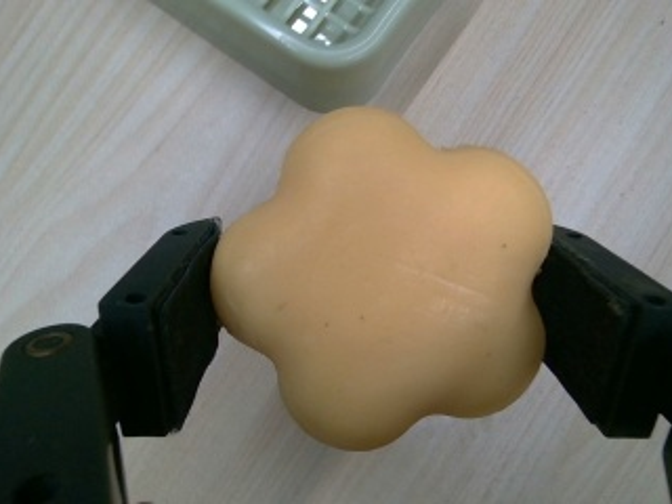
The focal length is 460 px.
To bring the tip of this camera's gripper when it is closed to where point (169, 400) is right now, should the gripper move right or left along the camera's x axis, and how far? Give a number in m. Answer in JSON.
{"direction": "left", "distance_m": 0.038}

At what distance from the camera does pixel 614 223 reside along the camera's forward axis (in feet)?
0.53

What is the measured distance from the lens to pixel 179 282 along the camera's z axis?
0.252 ft

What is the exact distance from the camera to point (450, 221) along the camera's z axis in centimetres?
8.0

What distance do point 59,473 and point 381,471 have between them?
12.7cm

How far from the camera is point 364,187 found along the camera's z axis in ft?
0.27

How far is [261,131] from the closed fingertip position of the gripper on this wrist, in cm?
8.2

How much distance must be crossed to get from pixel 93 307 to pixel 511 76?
0.568 ft

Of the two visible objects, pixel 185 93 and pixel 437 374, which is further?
pixel 185 93

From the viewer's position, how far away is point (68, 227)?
0.17 metres

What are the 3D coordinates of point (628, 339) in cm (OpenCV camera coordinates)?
(4.5, 1.3, 6.9)

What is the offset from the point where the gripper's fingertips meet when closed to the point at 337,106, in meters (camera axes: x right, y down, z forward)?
(-0.011, -0.054, 0.052)

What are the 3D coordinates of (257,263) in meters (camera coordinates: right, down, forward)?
(-0.014, 0.002, 0.080)

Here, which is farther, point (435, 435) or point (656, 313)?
point (435, 435)

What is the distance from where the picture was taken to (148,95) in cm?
16.9

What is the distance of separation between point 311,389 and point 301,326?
1.1 centimetres

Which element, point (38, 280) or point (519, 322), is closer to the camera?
point (519, 322)

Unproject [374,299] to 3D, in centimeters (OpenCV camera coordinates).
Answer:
(0.7, 0.8, 7.8)

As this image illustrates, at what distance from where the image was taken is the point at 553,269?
0.09 meters

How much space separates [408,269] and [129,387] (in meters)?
0.05

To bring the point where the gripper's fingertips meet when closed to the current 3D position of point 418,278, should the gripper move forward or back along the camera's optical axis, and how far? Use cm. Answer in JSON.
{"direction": "back", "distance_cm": 3.3}

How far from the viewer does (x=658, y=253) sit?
16.1cm

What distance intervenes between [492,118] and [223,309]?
0.13 metres

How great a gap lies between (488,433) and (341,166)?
4.71 inches

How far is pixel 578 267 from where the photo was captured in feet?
0.26
